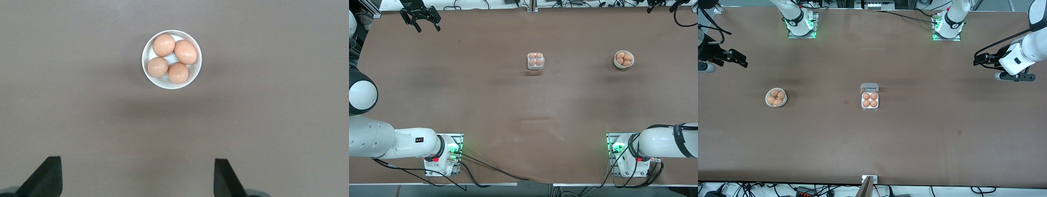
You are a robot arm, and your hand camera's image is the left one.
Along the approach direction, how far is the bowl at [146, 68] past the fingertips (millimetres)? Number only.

367

